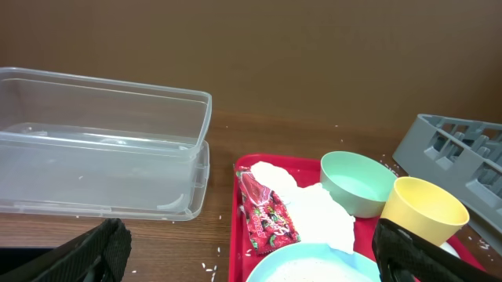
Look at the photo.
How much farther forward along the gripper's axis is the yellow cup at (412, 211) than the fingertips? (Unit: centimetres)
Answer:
13 cm
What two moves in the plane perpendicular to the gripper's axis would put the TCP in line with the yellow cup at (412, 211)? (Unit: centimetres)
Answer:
Right: 17 cm, then down: 11 cm
